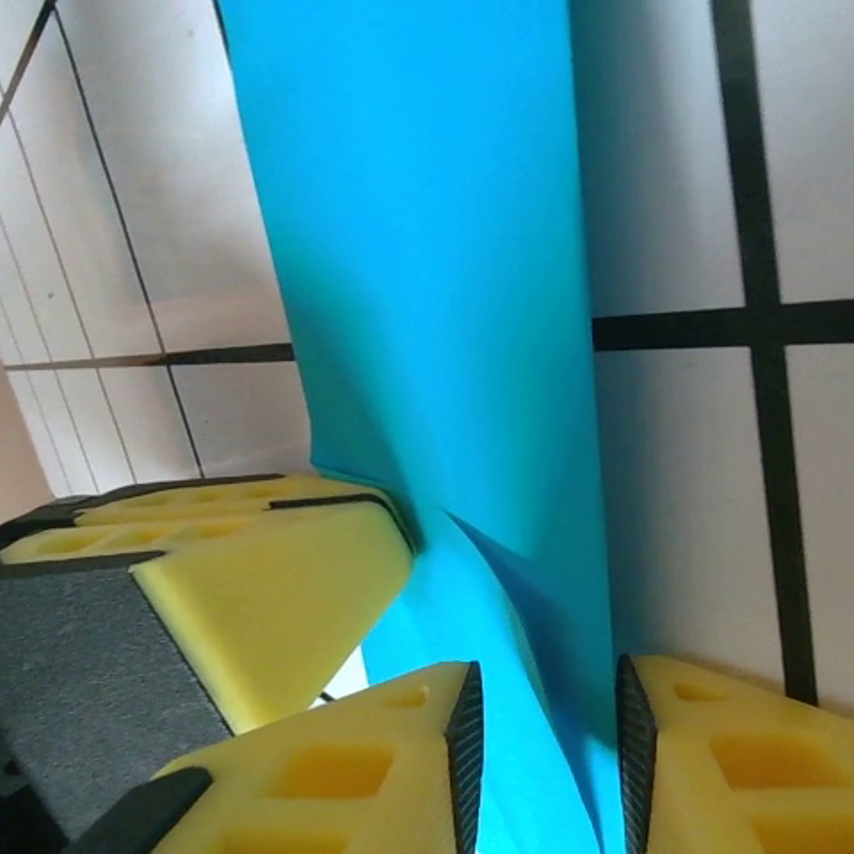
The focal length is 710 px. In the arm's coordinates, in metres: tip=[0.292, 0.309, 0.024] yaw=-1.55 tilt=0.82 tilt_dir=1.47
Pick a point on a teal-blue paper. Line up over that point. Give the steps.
Teal-blue paper: at (411, 123)
Spot straight below the gripper: (590, 666)
Gap right in the image ≈ -0.031 m
Gap up in the image ≈ 0.072 m
Image right, in the arm's axes = (cos(yaw), sin(yaw)) = (cos(-1.55), sin(-1.55)) = (0.021, -1.000)
Image up, in the arm's axes = (-sin(yaw), cos(yaw)) = (1.000, 0.021)
Move = gap right * image right + gap up * image up = -0.031 * (0.021, -1.000) + 0.072 * (1.000, 0.021) = (0.071, 0.033) m
Goal = tip + move = (0.292, 0.309) + (0.071, 0.033) = (0.363, 0.342) m
Distance to move = sqrt(0.071^2 + 0.033^2) = 0.078 m
Lined up before moving (within 0.02 m)? 0.078 >= 0.02, so no
